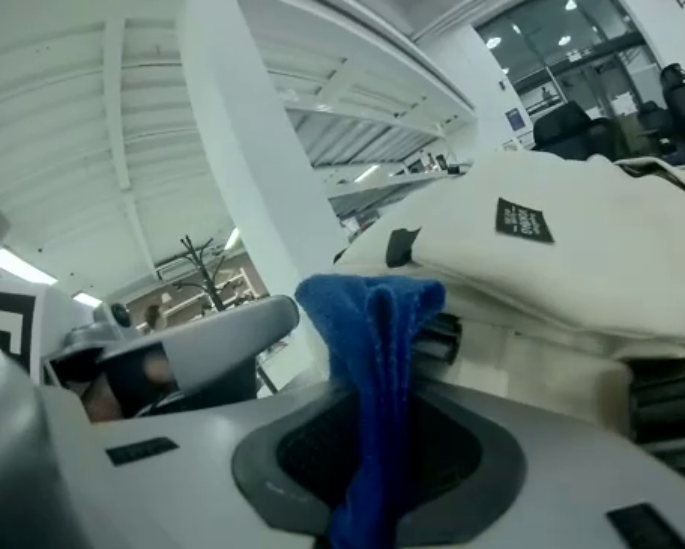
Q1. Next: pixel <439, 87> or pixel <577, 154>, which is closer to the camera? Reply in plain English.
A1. Out of pixel <439, 87> and pixel <577, 154>, closest to the camera is pixel <577, 154>.

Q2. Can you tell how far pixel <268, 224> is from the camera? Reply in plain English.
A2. Pixel <268, 224> appears at a camera distance of 0.58 metres.

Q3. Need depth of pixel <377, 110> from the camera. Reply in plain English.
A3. The camera is separated from pixel <377, 110> by 2.90 metres.

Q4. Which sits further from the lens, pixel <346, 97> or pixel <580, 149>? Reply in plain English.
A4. Seen from the camera, of pixel <580, 149> and pixel <346, 97> the further one is pixel <346, 97>.

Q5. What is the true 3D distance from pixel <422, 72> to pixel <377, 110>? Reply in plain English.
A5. The Euclidean distance from pixel <422, 72> to pixel <377, 110> measures 1.01 metres.

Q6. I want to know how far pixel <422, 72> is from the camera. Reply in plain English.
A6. By my estimate, pixel <422, 72> is 1.98 metres from the camera.

